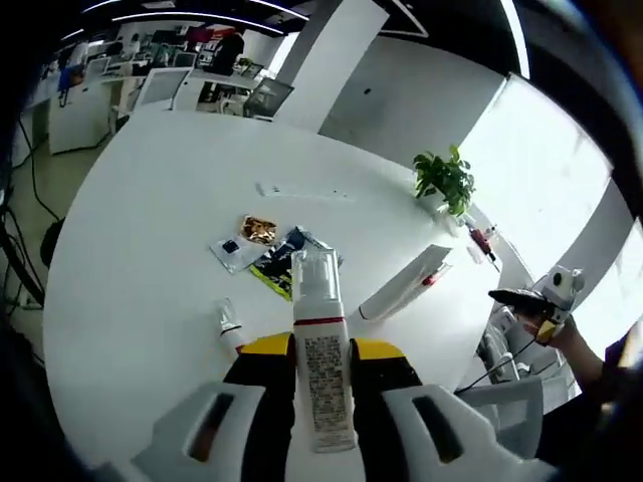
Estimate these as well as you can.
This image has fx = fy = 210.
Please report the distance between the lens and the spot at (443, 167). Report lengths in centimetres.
87.2 cm
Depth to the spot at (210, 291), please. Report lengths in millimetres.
251 mm
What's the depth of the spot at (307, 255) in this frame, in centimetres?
12.7 cm
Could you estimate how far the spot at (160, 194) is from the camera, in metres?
0.309 m
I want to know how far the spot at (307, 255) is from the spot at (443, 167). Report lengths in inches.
40.0 in
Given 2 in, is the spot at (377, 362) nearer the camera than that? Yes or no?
no
